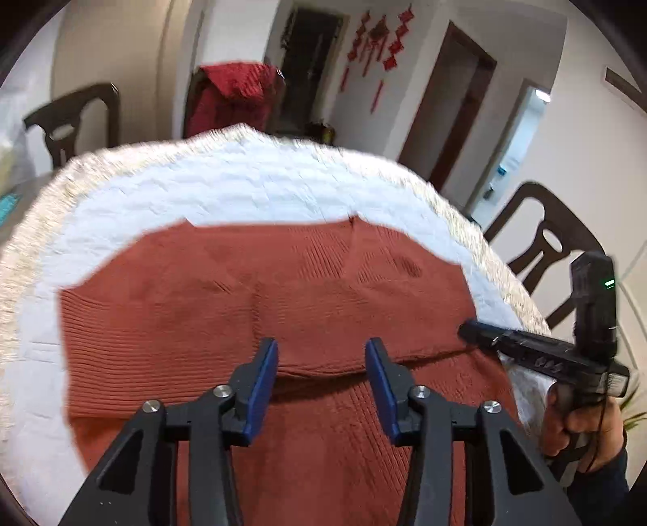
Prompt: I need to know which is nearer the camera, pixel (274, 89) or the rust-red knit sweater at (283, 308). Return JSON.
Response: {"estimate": "rust-red knit sweater at (283, 308)"}

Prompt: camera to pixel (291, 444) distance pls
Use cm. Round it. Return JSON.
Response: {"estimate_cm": 12}

